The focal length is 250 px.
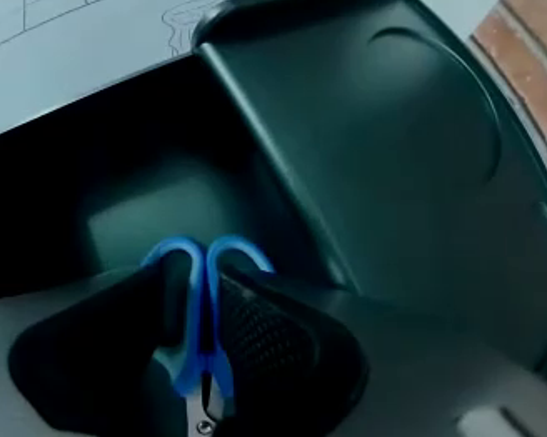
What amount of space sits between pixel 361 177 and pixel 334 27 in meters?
0.067

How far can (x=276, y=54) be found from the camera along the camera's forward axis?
0.084 meters

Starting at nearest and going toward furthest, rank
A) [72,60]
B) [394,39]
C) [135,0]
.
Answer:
[394,39], [72,60], [135,0]

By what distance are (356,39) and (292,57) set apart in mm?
36

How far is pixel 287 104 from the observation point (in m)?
0.083

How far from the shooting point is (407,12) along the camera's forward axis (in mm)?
110

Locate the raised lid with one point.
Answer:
(404, 157)

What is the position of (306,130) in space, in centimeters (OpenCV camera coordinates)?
(1.2, -2.9, 8.4)

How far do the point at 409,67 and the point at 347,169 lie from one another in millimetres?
65

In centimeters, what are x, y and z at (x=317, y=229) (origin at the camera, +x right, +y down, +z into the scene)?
(1.3, 0.3, 8.2)

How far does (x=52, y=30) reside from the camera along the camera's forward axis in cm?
11.8

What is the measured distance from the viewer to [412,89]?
10.0cm

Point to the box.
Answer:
(45, 207)

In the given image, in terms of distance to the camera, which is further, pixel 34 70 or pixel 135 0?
pixel 135 0

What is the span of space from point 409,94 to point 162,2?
0.208 m

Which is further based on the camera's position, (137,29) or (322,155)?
(137,29)

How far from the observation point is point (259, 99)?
0.080 meters

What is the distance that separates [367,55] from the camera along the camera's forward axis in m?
0.096

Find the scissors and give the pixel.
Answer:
[199,366]

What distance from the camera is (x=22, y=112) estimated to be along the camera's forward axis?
0.359 feet
